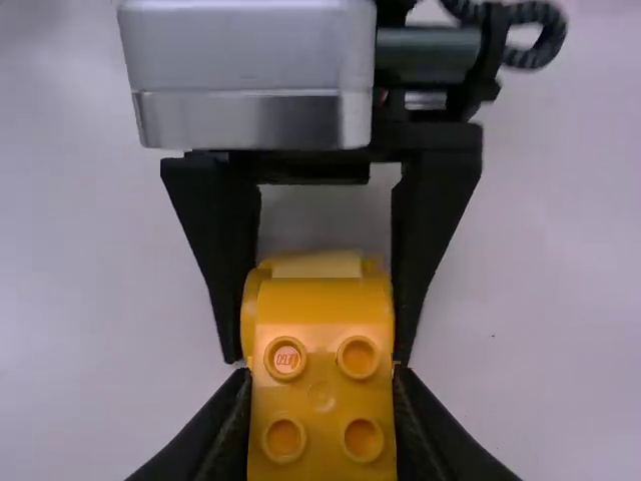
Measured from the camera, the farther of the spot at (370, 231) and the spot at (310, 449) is the spot at (370, 231).
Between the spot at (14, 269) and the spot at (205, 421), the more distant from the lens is the spot at (14, 269).
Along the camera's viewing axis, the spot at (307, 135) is 2.7in out.
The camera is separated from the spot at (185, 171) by 4.7in.
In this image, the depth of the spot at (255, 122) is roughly 2.6in.
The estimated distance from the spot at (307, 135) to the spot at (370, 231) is 5.2in.
